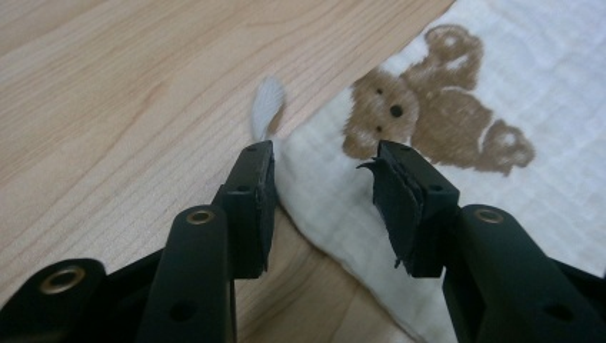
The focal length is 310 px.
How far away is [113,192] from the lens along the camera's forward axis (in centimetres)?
11.0

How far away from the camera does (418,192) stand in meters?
0.075

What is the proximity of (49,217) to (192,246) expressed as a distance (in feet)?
0.257

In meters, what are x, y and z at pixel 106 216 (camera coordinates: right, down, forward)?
(-0.068, 0.016, 0.107)

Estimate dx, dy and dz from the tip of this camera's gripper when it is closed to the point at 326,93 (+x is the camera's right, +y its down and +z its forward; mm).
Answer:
(0, -33, 14)

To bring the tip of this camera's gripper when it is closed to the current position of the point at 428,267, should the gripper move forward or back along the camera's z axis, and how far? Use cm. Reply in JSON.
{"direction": "back", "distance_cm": 3.3}

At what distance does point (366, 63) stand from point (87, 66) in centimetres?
11.6

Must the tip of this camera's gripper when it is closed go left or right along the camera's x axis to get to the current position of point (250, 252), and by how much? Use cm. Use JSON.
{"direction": "left", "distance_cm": 2.3}

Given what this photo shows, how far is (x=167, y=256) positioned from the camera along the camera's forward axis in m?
0.060

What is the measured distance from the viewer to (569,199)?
11.2 cm

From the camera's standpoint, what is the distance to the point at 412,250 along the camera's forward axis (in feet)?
0.253

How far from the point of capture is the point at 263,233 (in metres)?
0.078

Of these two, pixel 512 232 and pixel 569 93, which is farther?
pixel 569 93

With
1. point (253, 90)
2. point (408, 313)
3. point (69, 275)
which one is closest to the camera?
point (69, 275)

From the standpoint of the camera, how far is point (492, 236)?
0.064 m

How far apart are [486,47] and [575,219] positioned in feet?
0.253

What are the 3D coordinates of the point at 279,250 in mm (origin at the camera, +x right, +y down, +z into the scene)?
(-8, 27, 104)

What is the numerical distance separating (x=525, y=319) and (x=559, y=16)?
15.8 centimetres

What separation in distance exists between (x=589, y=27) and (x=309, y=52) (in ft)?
0.419

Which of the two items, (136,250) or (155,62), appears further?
(155,62)

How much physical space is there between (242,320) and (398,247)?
0.175 feet

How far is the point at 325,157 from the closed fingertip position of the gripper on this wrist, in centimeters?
0.8

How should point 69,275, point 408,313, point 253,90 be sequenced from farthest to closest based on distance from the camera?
point 253,90, point 408,313, point 69,275

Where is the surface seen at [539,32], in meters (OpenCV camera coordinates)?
(0.106, -0.063, 0.138)

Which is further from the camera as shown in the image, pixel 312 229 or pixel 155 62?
pixel 155 62

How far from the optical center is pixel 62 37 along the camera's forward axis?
13.2cm

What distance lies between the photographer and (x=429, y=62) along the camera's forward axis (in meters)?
0.132
